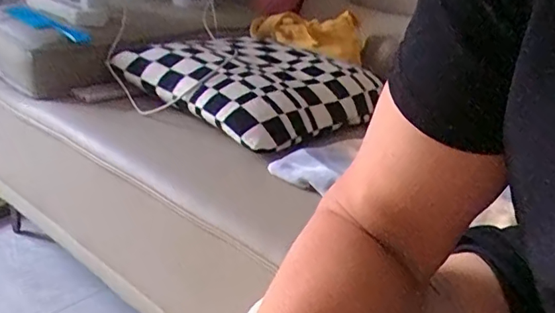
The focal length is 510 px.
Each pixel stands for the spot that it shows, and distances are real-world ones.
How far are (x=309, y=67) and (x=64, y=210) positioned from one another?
0.510 m

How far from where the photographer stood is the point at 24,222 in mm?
1182

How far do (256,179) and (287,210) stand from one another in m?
0.080

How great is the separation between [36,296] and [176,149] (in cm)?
49.9

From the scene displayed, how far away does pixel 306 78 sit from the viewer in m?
0.902

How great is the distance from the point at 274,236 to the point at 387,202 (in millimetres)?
341

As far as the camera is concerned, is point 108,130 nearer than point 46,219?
Yes

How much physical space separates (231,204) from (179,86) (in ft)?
0.847

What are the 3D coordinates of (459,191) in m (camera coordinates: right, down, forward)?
(0.106, 0.020, 0.295)

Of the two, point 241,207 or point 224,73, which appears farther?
point 224,73

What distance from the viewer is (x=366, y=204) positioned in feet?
1.018

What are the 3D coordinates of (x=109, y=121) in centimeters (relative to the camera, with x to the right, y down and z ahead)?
(-28.3, -6.0, 85.5)

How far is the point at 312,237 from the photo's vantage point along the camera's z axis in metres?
0.325

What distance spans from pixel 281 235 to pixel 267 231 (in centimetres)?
1.8

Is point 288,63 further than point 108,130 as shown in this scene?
Yes

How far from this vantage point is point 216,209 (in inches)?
25.88

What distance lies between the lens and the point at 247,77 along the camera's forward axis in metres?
0.833

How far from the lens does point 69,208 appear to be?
2.919 feet

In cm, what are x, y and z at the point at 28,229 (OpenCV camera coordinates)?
(-58.9, 17.1, 119.9)

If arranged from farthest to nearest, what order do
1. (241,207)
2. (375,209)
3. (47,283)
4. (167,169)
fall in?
(47,283) > (167,169) > (241,207) > (375,209)

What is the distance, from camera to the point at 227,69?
33.45 inches

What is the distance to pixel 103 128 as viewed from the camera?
833 mm

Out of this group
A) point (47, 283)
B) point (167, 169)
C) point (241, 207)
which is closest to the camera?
point (241, 207)
